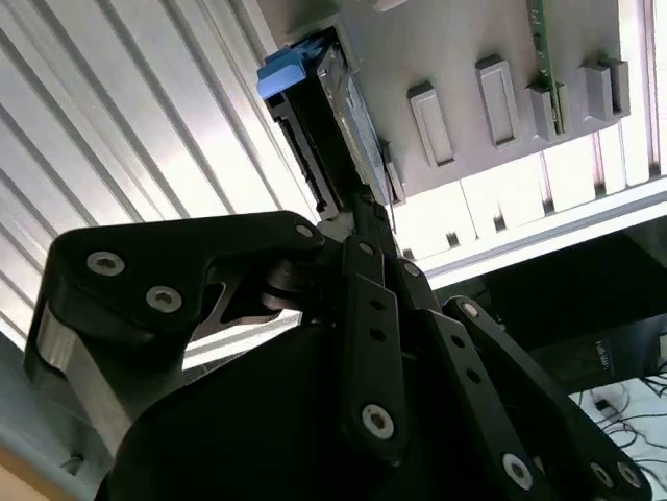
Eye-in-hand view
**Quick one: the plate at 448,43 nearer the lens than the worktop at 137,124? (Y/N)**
Y

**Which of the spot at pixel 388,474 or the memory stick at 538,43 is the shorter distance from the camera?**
It's the spot at pixel 388,474.

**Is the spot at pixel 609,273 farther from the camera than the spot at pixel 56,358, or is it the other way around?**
The spot at pixel 609,273, by depth.

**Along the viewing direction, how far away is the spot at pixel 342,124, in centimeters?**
Maybe 15 centimeters.

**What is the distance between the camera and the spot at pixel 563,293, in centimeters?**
It's 110 centimeters away.

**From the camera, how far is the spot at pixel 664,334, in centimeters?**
95 centimeters from the camera.

